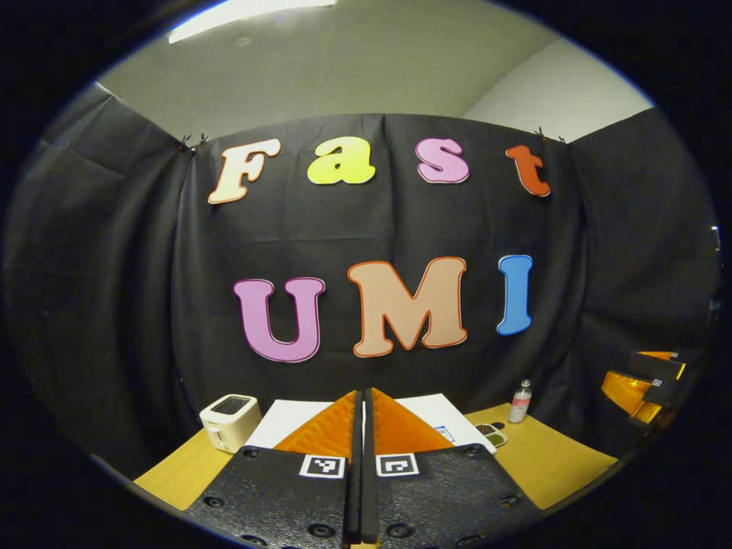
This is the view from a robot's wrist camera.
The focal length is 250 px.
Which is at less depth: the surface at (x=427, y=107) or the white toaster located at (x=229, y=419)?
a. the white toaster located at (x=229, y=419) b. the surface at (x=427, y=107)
a
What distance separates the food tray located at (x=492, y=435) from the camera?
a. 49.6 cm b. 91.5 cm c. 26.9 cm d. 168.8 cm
a
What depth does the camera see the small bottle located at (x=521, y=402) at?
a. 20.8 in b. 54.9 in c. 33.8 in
a
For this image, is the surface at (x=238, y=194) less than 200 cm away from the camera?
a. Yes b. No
a
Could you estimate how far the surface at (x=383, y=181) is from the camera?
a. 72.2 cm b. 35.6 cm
a
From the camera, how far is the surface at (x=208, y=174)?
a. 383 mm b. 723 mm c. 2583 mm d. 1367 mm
b
